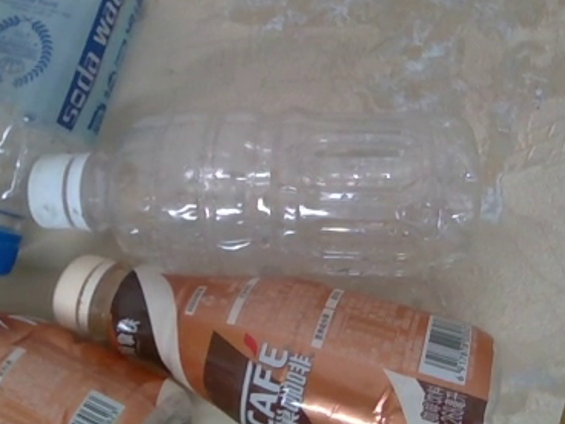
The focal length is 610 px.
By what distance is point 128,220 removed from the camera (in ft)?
0.701

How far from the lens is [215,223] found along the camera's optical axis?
207mm

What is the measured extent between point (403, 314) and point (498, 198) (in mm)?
79

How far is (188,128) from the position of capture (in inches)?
8.40

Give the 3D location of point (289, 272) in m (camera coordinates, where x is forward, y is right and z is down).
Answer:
(0.219, 0.002, 0.022)

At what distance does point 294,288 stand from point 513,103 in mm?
127

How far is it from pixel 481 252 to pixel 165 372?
5.33 inches

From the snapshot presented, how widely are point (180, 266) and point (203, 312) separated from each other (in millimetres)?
19

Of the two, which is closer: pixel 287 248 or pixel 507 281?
pixel 287 248

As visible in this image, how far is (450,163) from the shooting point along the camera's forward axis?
199 mm

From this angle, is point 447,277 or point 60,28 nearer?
point 60,28

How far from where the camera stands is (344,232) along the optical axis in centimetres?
20.3

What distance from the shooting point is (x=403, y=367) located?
0.191 meters

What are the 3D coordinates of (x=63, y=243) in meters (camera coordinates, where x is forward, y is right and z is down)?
(0.268, -0.098, 0.014)

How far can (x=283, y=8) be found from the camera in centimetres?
27.5

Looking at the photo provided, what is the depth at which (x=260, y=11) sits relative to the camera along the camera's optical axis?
0.906ft

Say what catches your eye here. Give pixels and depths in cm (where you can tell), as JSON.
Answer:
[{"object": "brown coffee bottle", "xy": [306, 383], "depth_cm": 19.5}, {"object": "clear white-capped bottle", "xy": [290, 191]}, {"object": "blue-capped soda-water bottle", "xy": [37, 53]}]

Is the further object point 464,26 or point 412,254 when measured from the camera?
point 464,26
